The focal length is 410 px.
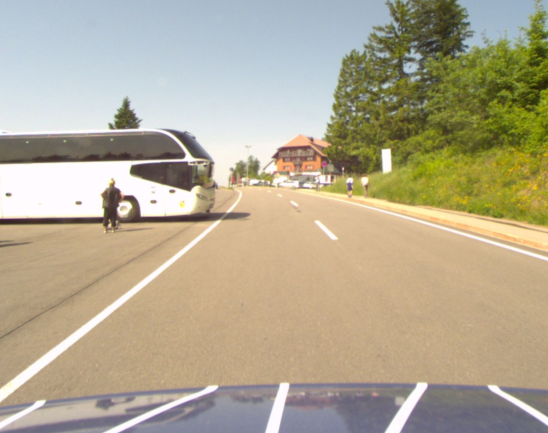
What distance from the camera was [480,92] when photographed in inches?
721

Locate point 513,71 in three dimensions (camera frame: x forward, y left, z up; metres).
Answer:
(18.86, -11.65, 7.03)

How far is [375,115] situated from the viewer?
150 feet

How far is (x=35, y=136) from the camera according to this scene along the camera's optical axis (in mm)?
14763

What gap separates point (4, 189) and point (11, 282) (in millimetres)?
9475

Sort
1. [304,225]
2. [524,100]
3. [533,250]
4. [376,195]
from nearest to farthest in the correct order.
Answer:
[533,250]
[304,225]
[524,100]
[376,195]

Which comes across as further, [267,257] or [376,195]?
[376,195]

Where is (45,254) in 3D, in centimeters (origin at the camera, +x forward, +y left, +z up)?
(966, 526, -85)

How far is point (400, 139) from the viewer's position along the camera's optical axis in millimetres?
47271

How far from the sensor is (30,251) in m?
10.2

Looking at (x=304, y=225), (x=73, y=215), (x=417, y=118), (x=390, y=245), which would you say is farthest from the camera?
(x=417, y=118)

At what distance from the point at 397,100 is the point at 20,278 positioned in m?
43.6

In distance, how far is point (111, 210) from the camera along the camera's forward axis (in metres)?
12.2

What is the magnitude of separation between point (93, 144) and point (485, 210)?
560 inches

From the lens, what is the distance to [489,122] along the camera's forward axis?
733 inches

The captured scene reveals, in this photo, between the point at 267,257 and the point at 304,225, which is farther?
the point at 304,225

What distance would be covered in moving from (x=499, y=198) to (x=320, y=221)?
270 inches

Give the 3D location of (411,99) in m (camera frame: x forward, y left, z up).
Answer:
(43.68, -15.22, 12.98)

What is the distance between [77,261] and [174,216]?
5.84m

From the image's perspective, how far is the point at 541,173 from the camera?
47.4ft

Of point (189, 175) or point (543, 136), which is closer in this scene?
point (189, 175)

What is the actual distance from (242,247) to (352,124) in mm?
46978

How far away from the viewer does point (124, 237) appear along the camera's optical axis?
39.0 ft
